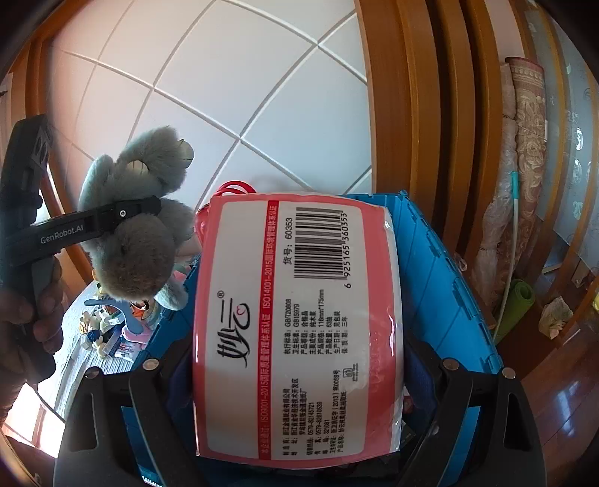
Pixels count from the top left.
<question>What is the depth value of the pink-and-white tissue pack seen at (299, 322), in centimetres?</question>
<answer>~9 centimetres</answer>
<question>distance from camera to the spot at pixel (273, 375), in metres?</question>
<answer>~0.08 metres</answer>
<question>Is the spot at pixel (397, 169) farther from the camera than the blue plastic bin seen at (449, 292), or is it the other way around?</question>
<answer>the spot at pixel (397, 169)</answer>
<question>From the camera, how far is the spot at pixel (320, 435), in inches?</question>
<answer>~3 inches</answer>
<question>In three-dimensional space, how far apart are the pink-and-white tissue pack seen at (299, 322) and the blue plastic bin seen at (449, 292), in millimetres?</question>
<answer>~266 millimetres</answer>
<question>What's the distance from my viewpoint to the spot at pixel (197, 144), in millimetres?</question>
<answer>~709 millimetres</answer>
